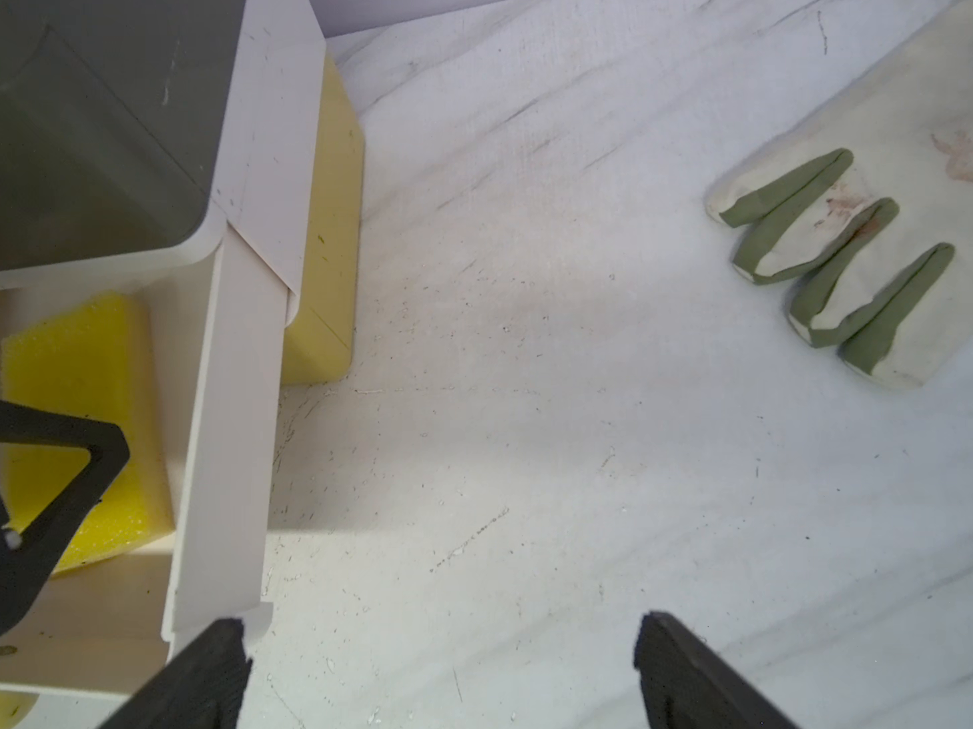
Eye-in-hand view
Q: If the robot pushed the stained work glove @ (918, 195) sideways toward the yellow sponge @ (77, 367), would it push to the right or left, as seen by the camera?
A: Left
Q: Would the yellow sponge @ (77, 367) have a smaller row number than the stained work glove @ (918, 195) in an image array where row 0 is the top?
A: No
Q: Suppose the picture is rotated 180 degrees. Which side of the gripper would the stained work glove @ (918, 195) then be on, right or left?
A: Left
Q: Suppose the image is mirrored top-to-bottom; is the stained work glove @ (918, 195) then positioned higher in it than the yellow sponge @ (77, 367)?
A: No
